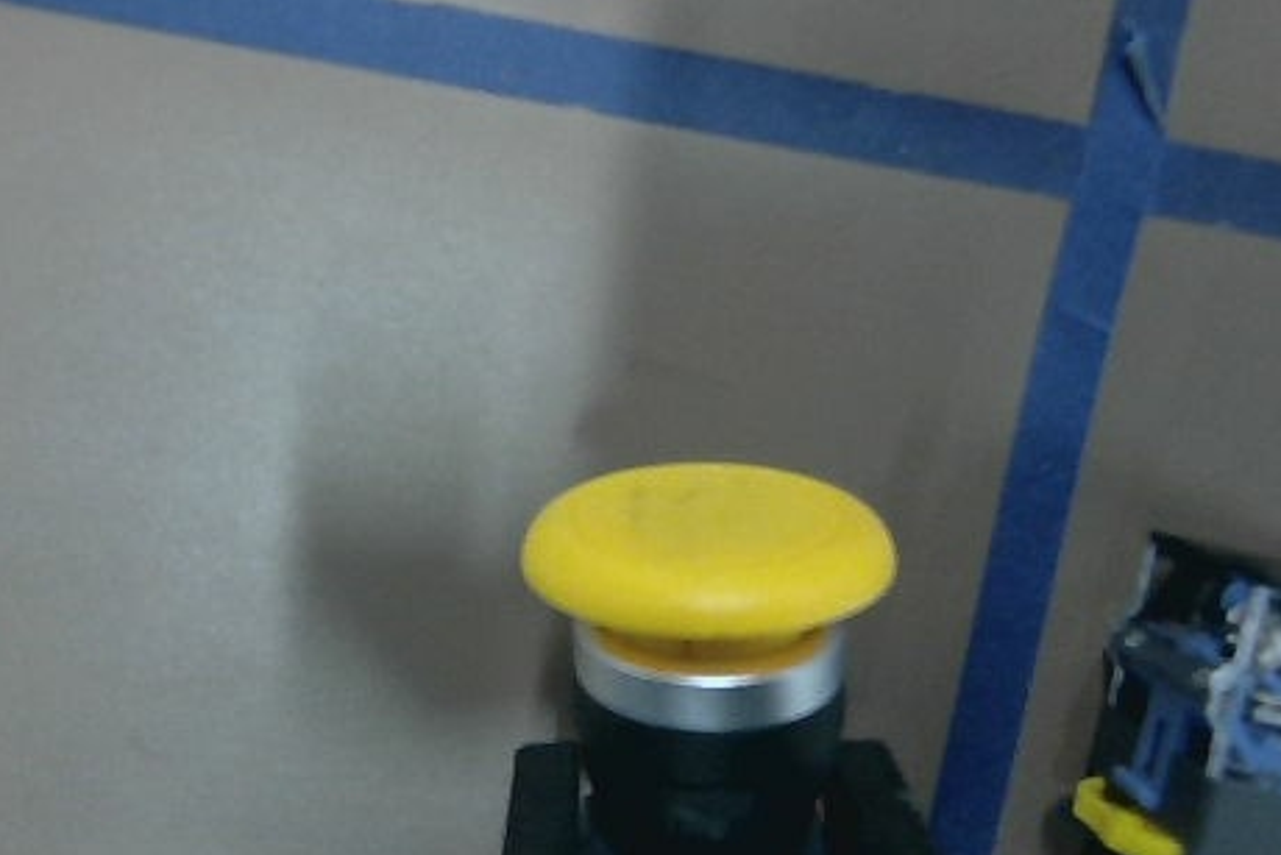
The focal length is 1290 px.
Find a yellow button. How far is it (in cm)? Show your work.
Pixel: (661, 550)
Opposite edges: (524, 551), (892, 551)
Span in pixels = 892 - 524 = 368 px
Real span ≈ 4.1 cm
Depth = focal length * real span / span in pixels = 1290 * 4.1 / 368 = 14.4 cm
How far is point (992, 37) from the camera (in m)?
0.169
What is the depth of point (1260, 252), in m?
0.173
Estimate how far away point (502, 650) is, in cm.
17.5
